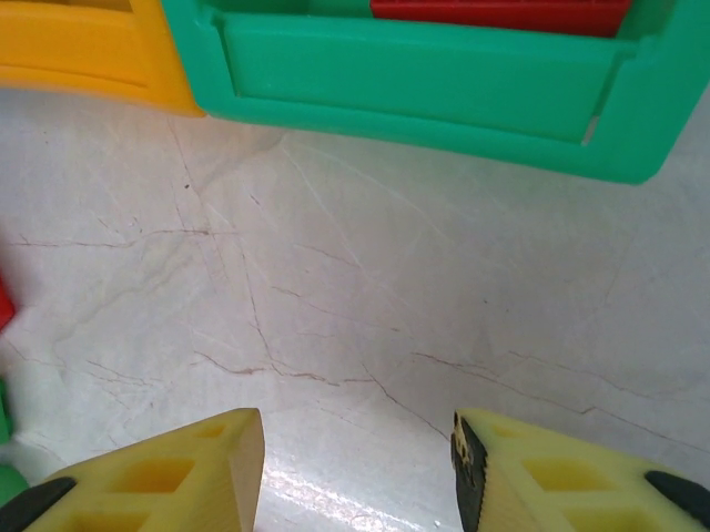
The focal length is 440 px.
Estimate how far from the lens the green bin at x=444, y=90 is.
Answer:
10 cm
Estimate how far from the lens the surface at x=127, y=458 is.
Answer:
7 cm
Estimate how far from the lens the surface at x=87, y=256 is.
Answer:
18 cm
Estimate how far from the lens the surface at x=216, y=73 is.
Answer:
12 cm
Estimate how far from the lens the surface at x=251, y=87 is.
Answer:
12 cm
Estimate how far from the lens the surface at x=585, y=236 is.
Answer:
12 cm
